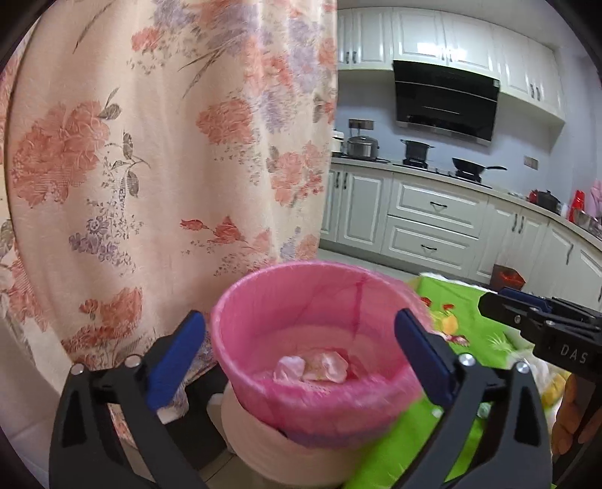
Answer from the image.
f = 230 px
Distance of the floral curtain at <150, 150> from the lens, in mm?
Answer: 213mm
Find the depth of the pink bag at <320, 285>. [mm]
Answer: 357mm
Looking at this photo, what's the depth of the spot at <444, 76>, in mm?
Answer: 1167mm
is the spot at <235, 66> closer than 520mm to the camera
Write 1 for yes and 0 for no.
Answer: 1
